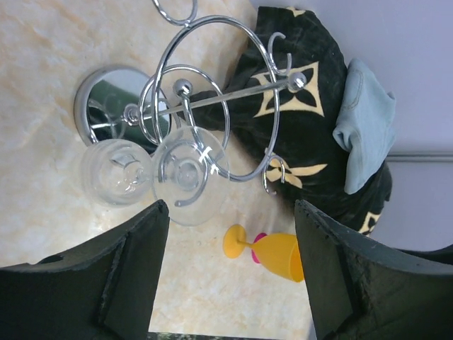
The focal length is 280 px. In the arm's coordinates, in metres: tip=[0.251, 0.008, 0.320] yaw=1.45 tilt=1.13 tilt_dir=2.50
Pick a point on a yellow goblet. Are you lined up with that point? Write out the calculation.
Yellow goblet: at (276, 251)
Where the gripper would land if lowered straight down: (177, 200)
Error right in the image: about 0.308 m
Error up in the image: about -0.117 m
Image right, in the arm's axes = (cos(yaw), sin(yaw)) = (cos(1.45), sin(1.45)) = (0.121, 0.993)
Image up, in the arm's axes = (-sin(yaw), cos(yaw)) = (-0.993, 0.121)
Move = error right * image right + error up * image up = 0.308 * (0.121, 0.993) + (-0.117) * (-0.993, 0.121) = (0.153, 0.292) m
New position = tip + move = (0.251, 0.008) + (0.153, 0.292) = (0.404, 0.300) m
Distance to move = sqrt(0.153^2 + 0.292^2) = 0.330 m
Lined up (within 0.02 m)? 0.330 >= 0.02, so no
